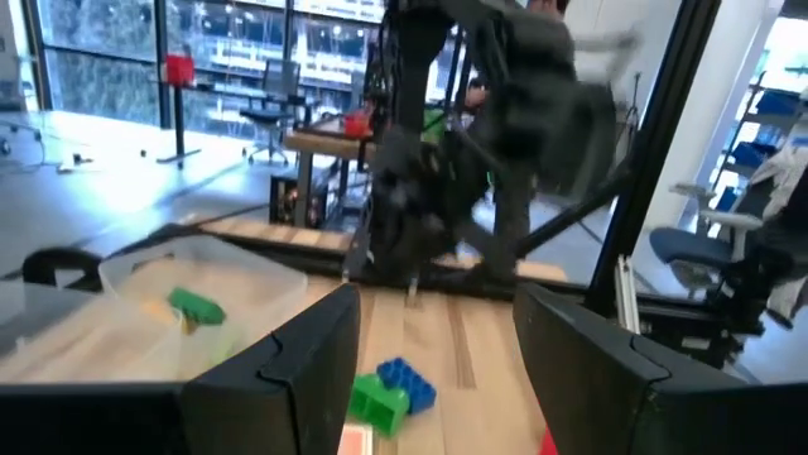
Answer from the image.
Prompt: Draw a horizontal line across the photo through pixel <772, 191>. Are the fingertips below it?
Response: yes

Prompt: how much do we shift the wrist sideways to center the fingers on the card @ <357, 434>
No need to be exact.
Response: 5 centimetres left

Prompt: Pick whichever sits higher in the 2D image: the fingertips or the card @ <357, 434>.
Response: the fingertips

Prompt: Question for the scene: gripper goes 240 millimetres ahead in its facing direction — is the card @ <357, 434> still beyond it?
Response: no

